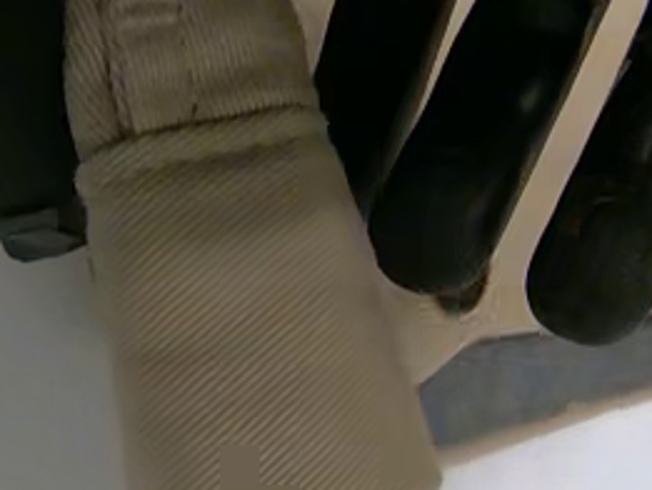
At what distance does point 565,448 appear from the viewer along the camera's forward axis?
0.772ft

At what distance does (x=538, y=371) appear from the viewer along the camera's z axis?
0.236 meters

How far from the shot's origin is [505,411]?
0.227 metres

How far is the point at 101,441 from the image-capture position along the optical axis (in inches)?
6.73
